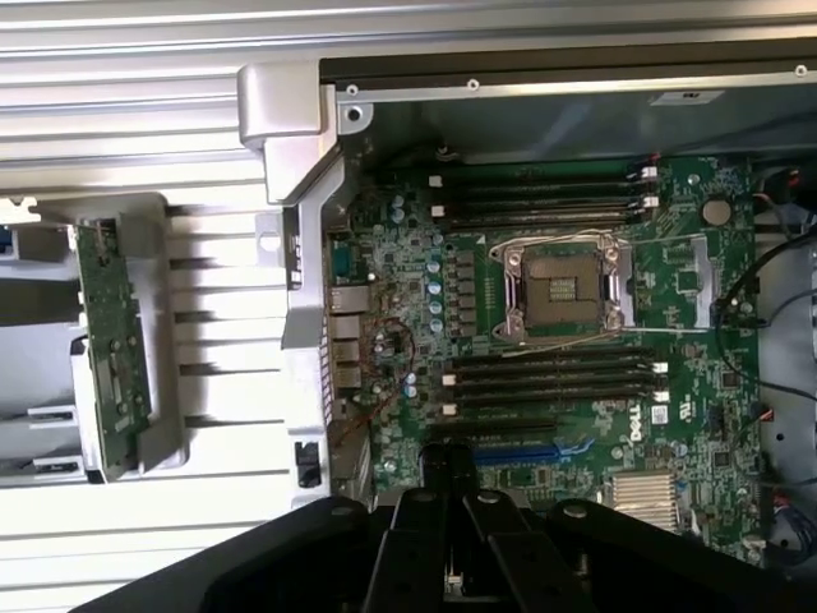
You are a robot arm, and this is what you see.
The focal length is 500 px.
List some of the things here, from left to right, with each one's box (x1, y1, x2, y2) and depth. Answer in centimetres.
1. green circuit board: [74, 220, 151, 471]; 32.1 cm
2. green circuit board: [331, 158, 761, 563]; 35.8 cm
3. green computer motherboard: [331, 158, 761, 563]; 35.7 cm
4. silver heat sink: [611, 471, 678, 533]; 35.6 cm

